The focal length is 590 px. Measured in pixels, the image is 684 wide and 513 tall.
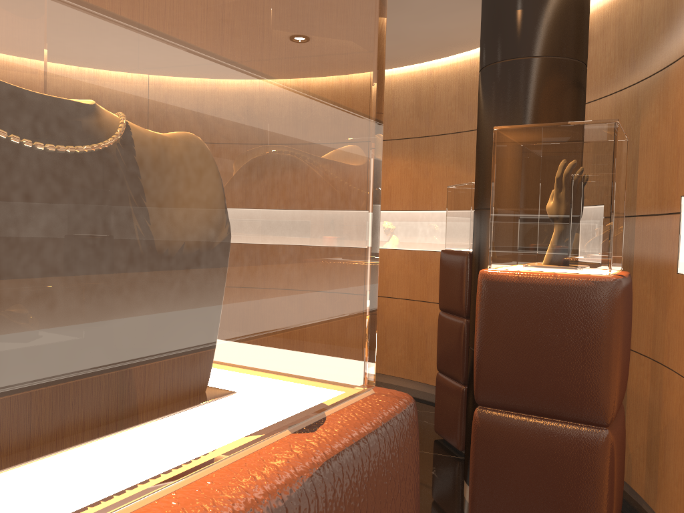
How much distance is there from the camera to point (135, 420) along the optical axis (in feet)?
0.80

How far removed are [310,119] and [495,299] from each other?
1.80m

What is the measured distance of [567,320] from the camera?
1927 millimetres

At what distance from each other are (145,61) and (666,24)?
3.87 m

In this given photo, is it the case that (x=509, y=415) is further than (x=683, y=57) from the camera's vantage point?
No

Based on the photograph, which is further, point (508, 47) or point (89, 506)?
point (508, 47)

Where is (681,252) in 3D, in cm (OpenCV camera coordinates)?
(177, -2, 308)

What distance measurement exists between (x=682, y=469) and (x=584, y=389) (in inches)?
59.7

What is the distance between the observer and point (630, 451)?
12.0ft

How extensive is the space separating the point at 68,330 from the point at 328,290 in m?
0.18

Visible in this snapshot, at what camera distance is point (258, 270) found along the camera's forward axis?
0.31 m

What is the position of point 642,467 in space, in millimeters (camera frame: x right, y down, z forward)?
(1771, 1240, 3486)

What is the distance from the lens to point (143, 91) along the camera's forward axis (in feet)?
0.79

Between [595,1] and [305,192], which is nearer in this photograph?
[305,192]

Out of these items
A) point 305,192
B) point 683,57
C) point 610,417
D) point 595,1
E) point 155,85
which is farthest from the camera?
point 595,1

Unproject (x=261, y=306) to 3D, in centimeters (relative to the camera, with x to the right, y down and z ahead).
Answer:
(-4, 3, 31)

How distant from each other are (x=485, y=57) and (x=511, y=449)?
2.34m

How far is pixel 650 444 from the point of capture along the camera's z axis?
134 inches

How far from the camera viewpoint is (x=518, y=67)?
3.28 metres

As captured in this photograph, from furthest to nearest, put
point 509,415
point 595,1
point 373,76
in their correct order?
1. point 595,1
2. point 509,415
3. point 373,76

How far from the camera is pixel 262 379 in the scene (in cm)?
32

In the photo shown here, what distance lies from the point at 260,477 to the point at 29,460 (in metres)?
0.11

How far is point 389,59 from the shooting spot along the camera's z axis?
19.0ft
